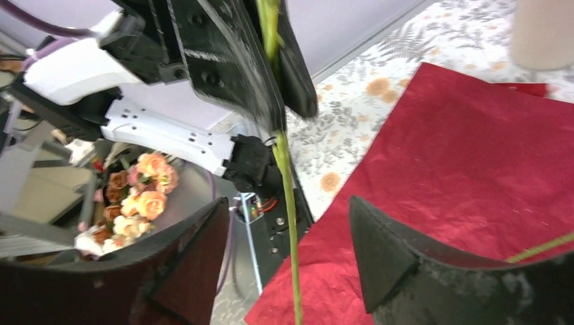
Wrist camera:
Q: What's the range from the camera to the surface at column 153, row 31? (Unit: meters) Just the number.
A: 0.234
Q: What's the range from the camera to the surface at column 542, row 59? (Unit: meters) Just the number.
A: 0.417
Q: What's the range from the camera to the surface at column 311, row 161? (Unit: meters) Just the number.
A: 0.596
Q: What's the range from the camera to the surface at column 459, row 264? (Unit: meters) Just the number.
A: 0.062
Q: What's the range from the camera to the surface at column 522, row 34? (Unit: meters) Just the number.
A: 0.410
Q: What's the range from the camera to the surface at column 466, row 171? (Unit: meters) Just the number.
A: 0.422
